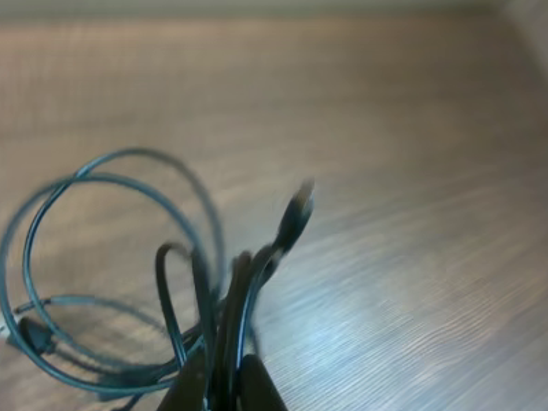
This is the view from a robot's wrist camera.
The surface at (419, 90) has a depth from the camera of 56.7 cm.
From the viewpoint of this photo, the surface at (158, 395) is 27.4 cm away.
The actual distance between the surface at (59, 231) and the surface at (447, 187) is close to 41.0 cm.
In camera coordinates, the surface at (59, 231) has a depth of 27.9 cm.
